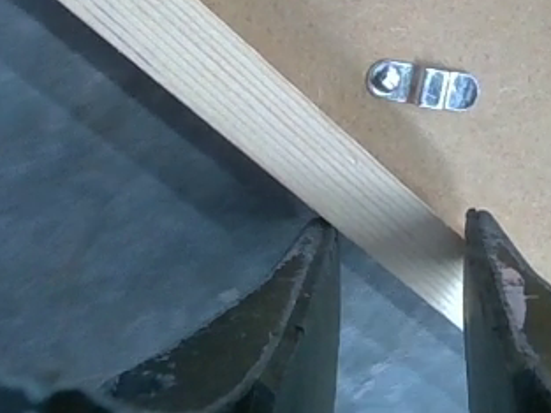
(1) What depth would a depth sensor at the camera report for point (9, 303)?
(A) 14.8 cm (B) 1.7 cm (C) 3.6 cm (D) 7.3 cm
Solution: A
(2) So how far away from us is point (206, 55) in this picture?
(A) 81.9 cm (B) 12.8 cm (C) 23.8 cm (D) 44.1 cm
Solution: B
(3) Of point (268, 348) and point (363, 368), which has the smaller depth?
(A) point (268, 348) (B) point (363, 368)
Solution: A
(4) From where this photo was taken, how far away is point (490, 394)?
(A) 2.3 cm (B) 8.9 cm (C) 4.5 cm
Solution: B
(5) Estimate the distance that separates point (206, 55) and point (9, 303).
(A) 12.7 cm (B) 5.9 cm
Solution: B
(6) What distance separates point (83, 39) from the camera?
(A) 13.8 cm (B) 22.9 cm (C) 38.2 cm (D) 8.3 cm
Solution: A
